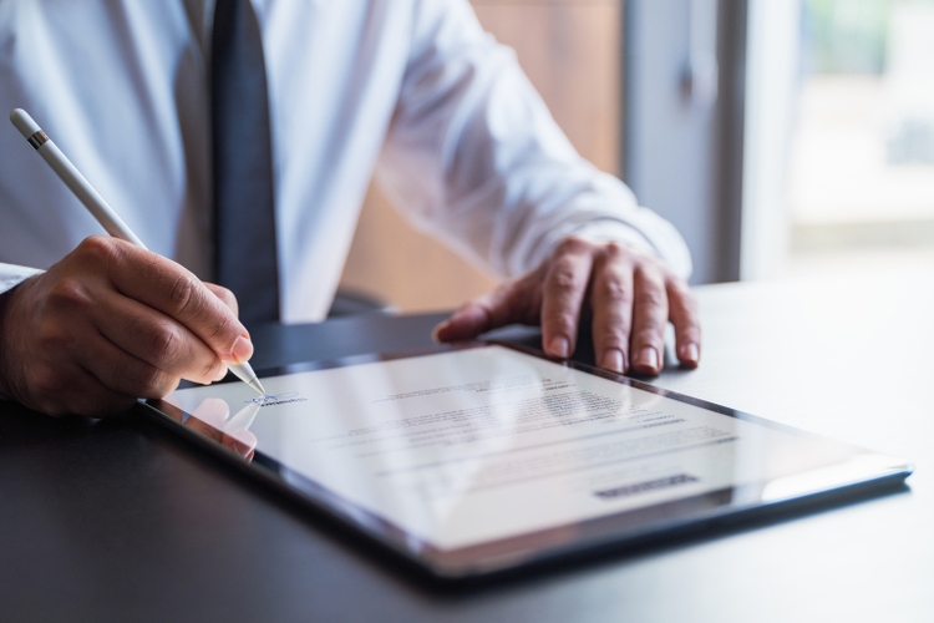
Q: Depth ordering question: the digital tablet in front of the white stylus relative to the camera?
A: Yes.
Q: Distance between the digital tablet located at x=508, y=455 and the white stylus located at x=97, y=206 please
(Unit: inches) Leave out the unit.
A: 10.7
Q: delta depth point x=91, y=96 vs point x=172, y=432 (inches)? Leave out the unit.
A: 14.0
Q: distance from camera to point x=19, y=183 (inches)? Leave out the unit.
A: 36.4
Q: Is point x=157, y=214 more than 25 inches from where the picture was taken?
A: Yes.
Q: Please compute the straight-line distance between point x=157, y=214 and point x=19, y=183. (Unit: inches) Leave out the unit.
A: 4.4
